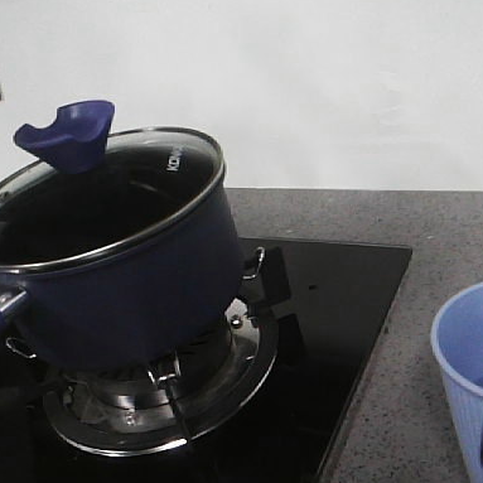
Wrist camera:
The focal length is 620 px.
- lateral correction for the purple-blue dished knob at 72,145: Left
- left/right shift for the pot at 102,246: 8.2 cm left
- gripper advance to level with the purple-blue dished knob at 72,145: 26.6 cm
